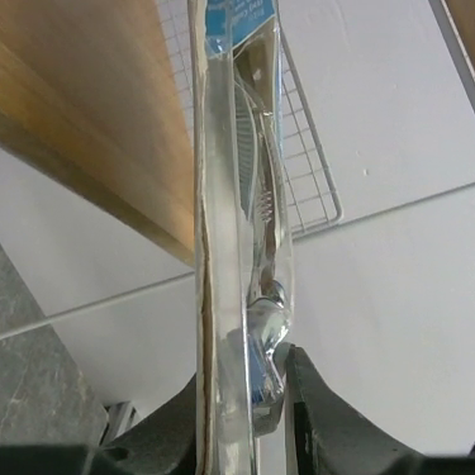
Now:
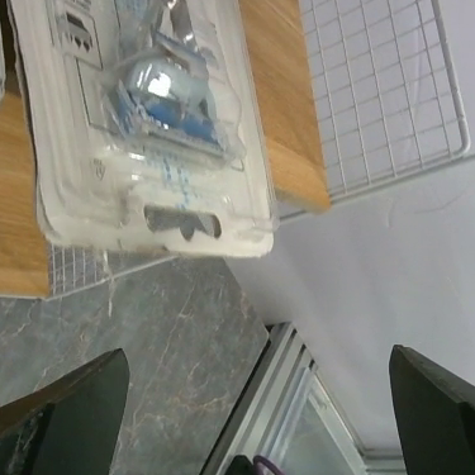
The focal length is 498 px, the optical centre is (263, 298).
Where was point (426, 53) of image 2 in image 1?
[299, 136]
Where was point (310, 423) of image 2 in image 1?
out of view
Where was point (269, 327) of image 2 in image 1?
[107, 407]
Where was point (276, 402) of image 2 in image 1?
out of view
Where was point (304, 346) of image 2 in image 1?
hidden
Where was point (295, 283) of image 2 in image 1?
[135, 359]
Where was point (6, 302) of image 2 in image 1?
out of view
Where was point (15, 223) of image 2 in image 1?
out of view
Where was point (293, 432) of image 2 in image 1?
out of view
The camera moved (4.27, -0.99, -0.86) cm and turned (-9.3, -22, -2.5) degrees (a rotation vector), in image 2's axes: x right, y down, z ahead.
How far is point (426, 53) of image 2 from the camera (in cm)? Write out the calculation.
In image 1: (299, 136)
Lens distortion: small
With the camera's turn undone = (299, 136) rotated by (9.3, 22, 2.5) degrees = (530, 20)
Parallax in x = 530 - 426 = 104 px
Pixels from centre = 530 - 263 = 267 px
Depth = (focal length * move right - pixels from centre * move ahead) / parallax = (498 * 4.27 - 267 * (-0.86)) / 104 = (2126.46 - (-229.62)) / 104 = 2356.08 / 104 = 22.7 cm
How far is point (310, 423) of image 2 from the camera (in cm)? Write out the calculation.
In image 1: out of view, so can't triangulate
Depth ≈ 68.9 cm
